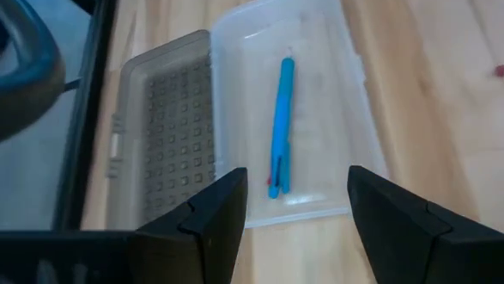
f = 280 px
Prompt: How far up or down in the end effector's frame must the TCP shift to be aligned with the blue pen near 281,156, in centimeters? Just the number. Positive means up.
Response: -4.8

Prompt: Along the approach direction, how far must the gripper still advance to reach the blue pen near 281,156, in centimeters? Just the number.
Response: 12.6

